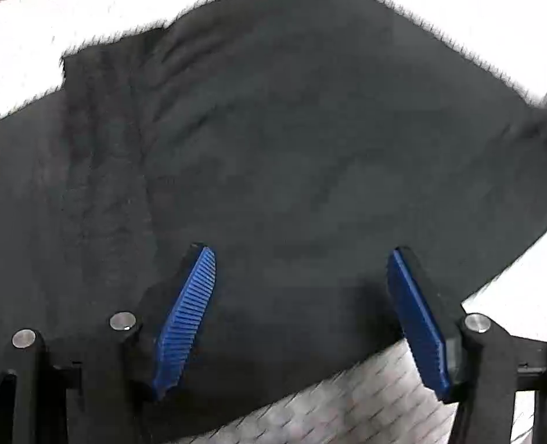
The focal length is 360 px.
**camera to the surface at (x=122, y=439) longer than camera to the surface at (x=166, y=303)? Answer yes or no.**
No.

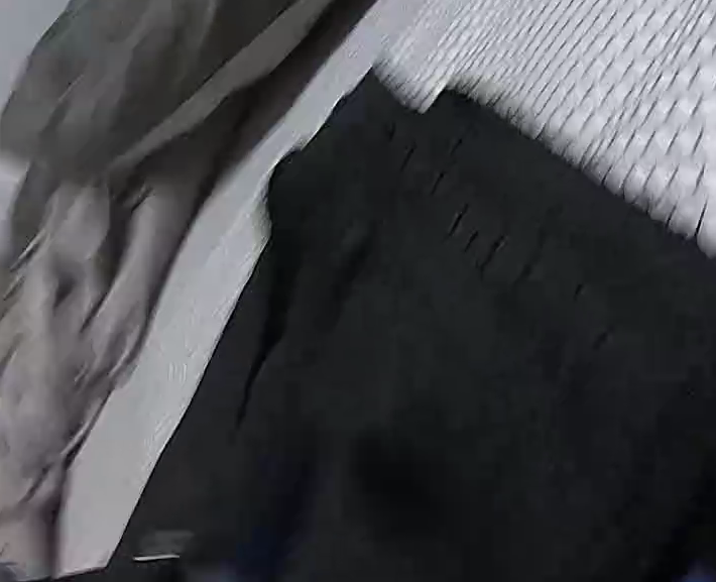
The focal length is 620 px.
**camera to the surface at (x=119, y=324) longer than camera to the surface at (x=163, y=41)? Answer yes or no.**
Yes.

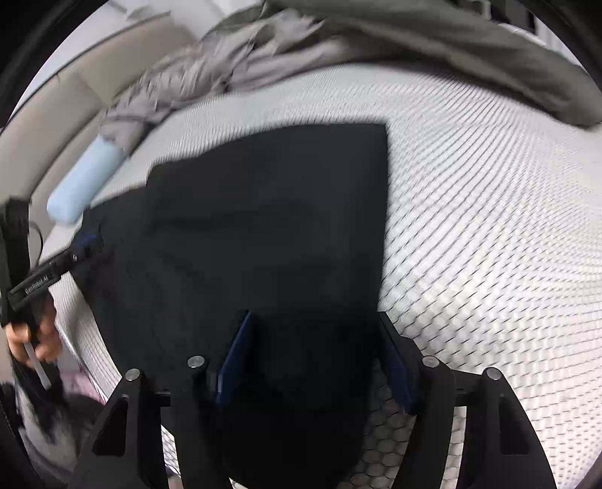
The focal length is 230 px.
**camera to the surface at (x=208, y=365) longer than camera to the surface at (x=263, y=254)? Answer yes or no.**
No.

